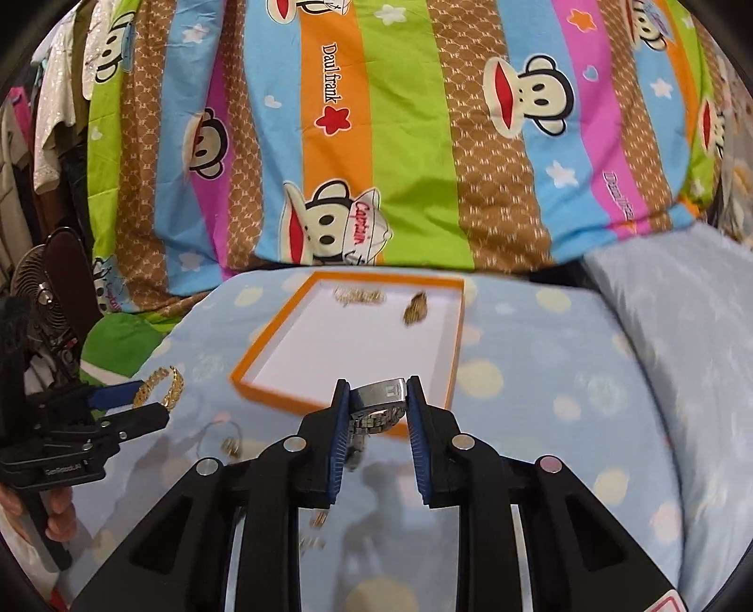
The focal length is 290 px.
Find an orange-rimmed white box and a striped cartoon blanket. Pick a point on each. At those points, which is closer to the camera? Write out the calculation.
Orange-rimmed white box: pixel (317, 341), depth ≈ 33.8 cm
Striped cartoon blanket: pixel (464, 134), depth ≈ 43.4 cm
Depths: 33.8 < 43.4
Answer: orange-rimmed white box
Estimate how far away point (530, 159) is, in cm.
42.0
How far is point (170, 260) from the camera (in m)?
0.549
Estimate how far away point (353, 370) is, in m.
0.297
